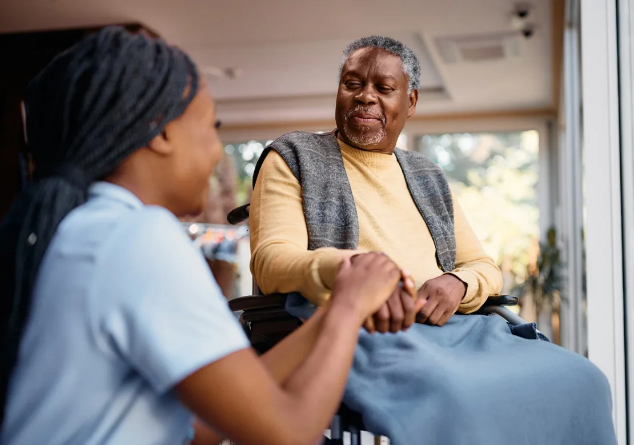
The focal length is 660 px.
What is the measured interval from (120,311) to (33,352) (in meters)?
0.12

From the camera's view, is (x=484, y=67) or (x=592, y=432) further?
(x=484, y=67)

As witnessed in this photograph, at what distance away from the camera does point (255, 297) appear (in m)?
1.34

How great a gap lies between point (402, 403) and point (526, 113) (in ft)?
24.8

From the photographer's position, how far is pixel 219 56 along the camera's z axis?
6250mm

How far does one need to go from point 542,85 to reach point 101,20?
14.7 ft

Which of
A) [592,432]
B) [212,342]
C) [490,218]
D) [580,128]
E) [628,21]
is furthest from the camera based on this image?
[490,218]

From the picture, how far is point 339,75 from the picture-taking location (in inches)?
71.9

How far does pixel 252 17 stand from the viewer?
16.8 feet

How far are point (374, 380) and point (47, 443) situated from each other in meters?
0.61

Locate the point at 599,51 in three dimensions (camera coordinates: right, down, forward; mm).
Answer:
(1018, -618, 2369)

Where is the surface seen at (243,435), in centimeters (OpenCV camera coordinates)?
(-8, 23, 69)

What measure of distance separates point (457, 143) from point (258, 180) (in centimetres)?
713

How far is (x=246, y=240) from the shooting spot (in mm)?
6934

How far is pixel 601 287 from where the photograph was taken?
234 centimetres

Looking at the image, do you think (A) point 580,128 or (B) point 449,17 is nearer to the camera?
(A) point 580,128

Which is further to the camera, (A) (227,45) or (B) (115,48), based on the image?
(A) (227,45)

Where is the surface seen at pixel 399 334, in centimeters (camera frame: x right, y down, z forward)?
(16, 22, 127)

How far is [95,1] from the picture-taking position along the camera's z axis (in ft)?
15.5

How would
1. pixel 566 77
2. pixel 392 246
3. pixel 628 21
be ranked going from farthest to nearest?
pixel 566 77
pixel 628 21
pixel 392 246

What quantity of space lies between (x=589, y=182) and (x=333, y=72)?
4.69 m

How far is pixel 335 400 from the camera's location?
0.77 metres

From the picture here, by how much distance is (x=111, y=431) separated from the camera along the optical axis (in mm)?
703
